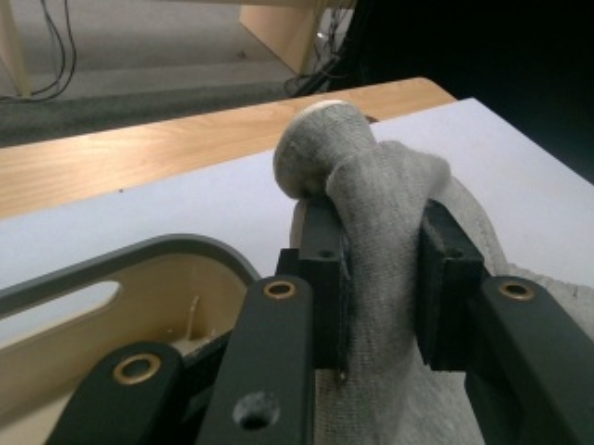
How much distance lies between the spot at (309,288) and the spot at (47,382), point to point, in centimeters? About 21.8 cm, straight-line.
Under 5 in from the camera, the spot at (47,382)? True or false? false
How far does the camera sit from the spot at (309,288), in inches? About 2.8 in from the camera.
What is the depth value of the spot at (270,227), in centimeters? 36.2 cm, roughly.
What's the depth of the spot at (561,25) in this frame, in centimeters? I'd estimate 90.0 cm.
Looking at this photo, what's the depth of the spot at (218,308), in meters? 0.247 m or so.
